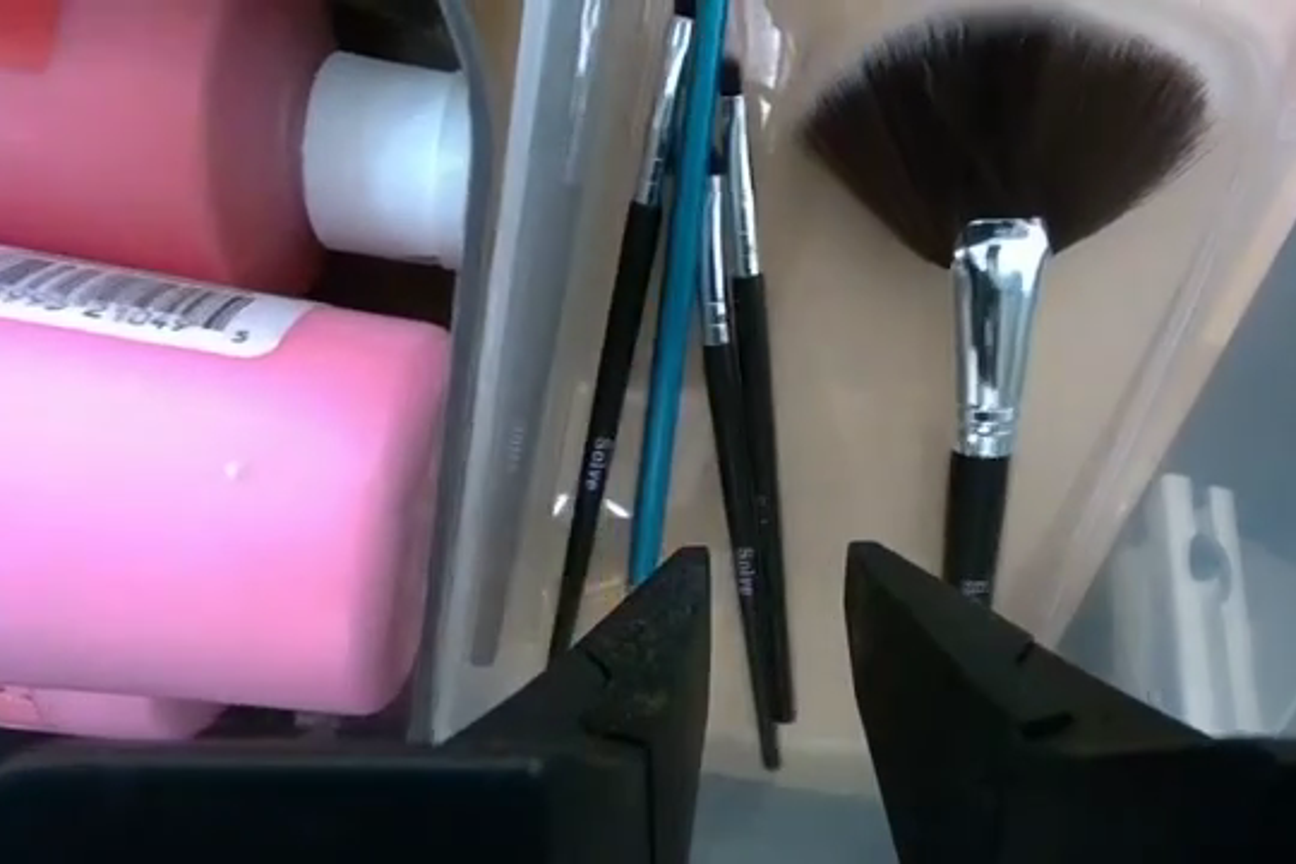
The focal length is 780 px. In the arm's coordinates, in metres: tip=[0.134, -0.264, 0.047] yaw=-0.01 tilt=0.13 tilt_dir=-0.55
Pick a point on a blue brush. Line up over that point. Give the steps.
Blue brush: at (661, 423)
Going straight down, the gripper lands at: (731, 434)
Gap right in the picture ≈ -0.014 m
Gap up in the picture ≈ 0.002 m
Picture right, in the arm's axes = (cos(yaw), sin(yaw)) = (cos(-0.01), sin(-0.01)) = (1.000, -0.010)
Picture up, in the arm's axes = (-sin(yaw), cos(yaw)) = (0.010, 1.000)
Move = gap right × picture right + gap up × picture up = -0.014 × (1.000, -0.010) + 0.002 × (0.010, 1.000) = (-0.014, 0.002) m
Goal = tip + move = (0.134, -0.264) + (-0.014, 0.002) = (0.120, -0.262) m
Length of the move = √((-0.014)² + 0.002²) = 0.014 m
Already lined up (within 0.02 m)? 0.014 < 0.02, so yes
